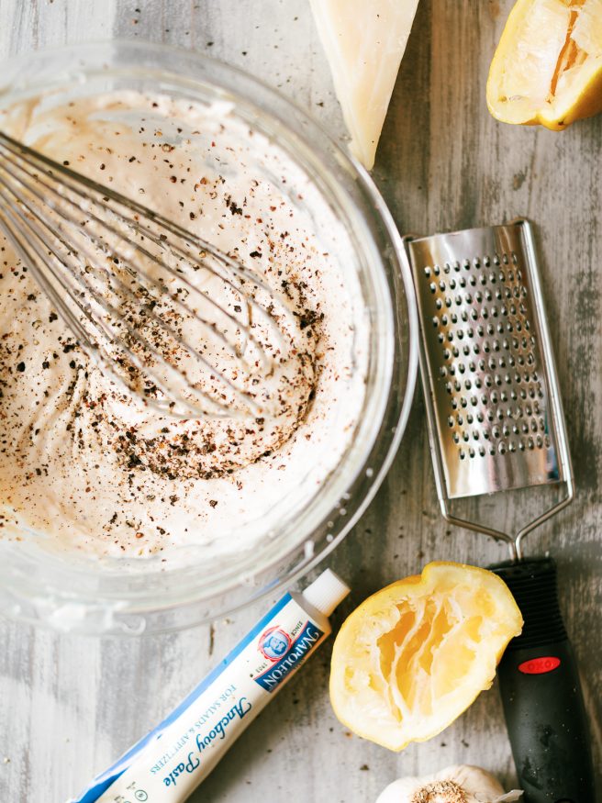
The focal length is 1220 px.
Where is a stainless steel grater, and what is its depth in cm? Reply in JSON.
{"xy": [489, 368], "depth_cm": 44.0}
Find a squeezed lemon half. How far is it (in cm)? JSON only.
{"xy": [420, 652], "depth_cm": 43.9}
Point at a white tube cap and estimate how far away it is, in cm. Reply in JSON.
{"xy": [326, 592], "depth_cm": 44.0}
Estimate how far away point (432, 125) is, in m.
0.452
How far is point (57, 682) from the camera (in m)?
0.460
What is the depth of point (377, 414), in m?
0.420
